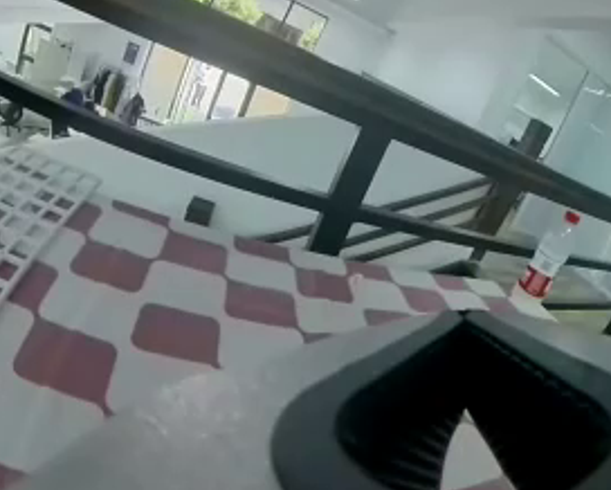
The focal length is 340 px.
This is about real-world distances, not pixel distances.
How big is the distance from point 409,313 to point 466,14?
424.1cm

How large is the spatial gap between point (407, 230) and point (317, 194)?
0.210 m

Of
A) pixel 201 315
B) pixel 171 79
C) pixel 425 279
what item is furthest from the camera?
pixel 171 79

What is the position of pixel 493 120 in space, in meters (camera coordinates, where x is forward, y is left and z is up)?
(2.919, -1.847, 1.239)

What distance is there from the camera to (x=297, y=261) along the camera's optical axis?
567 millimetres

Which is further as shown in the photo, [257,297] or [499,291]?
[499,291]

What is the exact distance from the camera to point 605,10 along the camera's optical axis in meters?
1.365

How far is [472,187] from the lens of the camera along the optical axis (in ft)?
7.640

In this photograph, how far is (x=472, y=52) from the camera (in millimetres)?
3177

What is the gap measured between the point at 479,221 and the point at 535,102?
2.135 m

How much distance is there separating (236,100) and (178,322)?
230.25 inches

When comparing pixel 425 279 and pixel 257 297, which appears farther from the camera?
pixel 425 279

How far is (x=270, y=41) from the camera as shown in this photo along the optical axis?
1.612 ft

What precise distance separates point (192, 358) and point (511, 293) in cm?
63.5

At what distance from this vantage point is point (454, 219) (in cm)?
246.7

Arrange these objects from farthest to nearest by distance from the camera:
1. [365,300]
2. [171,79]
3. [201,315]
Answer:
[171,79] > [365,300] > [201,315]

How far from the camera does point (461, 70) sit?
11.007 ft

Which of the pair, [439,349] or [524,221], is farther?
[524,221]

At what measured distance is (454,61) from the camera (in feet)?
11.531

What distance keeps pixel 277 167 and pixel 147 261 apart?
63.62 inches

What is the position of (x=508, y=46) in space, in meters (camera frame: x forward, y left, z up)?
(2.616, -1.955, 2.015)

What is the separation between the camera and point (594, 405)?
0.053m

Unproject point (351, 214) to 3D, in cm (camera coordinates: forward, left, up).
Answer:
(67.2, -8.7, 5.7)
